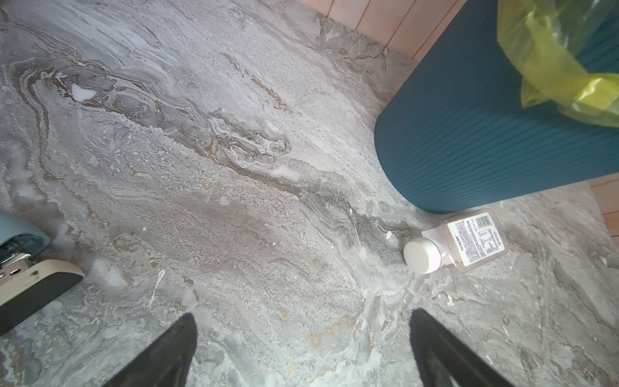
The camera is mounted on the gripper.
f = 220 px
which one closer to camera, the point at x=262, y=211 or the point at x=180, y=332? The point at x=180, y=332
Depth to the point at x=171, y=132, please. 244 millimeters
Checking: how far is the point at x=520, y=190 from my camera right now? 233 millimeters
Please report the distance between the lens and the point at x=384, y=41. 468 millimeters
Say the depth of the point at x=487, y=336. 297 millimeters
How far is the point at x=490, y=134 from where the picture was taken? 201 millimeters
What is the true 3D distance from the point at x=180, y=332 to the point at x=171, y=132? 226 millimeters
